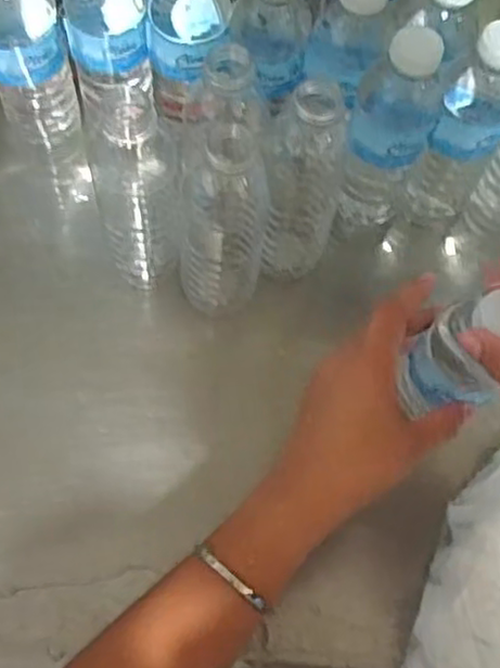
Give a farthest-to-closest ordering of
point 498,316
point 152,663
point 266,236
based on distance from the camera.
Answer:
point 266,236 > point 498,316 > point 152,663

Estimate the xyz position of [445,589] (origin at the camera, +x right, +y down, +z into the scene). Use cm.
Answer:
(12.0, 15.7, 44.9)

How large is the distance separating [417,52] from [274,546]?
0.30 m

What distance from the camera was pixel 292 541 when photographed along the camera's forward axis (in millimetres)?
387

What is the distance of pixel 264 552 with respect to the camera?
38.4 centimetres

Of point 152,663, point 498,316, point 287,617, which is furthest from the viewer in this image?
point 287,617

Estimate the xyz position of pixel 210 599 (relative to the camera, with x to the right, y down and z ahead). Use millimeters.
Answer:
(-20, 135, 370)

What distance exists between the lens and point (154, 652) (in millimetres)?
347

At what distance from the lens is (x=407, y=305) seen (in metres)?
0.42

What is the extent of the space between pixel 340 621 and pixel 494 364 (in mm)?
213

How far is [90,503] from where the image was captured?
501 mm

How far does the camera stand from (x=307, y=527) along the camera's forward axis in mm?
389

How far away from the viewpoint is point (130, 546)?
49.1 centimetres

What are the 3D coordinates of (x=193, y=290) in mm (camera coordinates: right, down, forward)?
(-43, -33, 560)

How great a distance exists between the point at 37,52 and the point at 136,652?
40.8cm

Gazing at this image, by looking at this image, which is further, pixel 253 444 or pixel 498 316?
pixel 253 444

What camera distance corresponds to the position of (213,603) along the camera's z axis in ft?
1.21

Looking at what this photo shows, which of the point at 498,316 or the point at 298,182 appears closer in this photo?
the point at 498,316

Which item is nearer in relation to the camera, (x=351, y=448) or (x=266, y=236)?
(x=351, y=448)

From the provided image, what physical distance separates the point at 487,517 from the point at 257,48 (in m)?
0.35

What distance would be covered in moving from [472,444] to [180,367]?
23.2 centimetres

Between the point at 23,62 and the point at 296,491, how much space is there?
1.187 feet

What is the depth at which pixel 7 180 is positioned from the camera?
60.0cm
